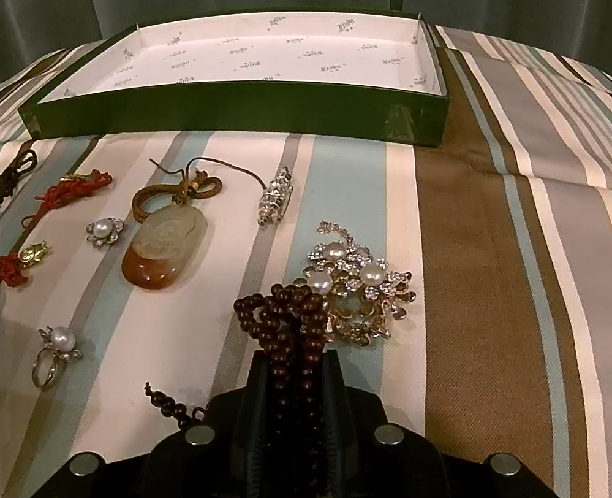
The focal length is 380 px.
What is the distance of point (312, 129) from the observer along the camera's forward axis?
0.221 m

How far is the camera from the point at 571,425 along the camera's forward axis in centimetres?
10.5

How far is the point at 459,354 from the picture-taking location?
129mm

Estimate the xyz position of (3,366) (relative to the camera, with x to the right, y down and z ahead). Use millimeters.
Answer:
(-140, 52, 127)

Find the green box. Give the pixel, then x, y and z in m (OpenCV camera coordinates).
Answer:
[234,117], at (-0.044, -0.082, 0.223)

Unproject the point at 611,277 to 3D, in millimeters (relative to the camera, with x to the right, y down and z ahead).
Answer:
(157, 12, 148)

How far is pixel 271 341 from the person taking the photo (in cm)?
11.8

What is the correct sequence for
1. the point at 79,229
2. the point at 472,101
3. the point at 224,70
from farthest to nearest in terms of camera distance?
the point at 224,70 > the point at 472,101 > the point at 79,229

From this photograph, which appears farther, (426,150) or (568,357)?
(426,150)

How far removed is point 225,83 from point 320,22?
210 millimetres

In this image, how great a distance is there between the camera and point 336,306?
0.141 meters

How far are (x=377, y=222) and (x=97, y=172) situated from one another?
16.9 centimetres

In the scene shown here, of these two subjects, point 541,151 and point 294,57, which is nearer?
point 541,151

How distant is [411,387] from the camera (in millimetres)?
122

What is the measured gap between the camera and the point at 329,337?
0.135 m

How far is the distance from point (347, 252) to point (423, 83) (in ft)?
0.624

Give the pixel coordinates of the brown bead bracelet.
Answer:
(289,328)

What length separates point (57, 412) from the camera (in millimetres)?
115

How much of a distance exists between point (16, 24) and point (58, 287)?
0.974 m
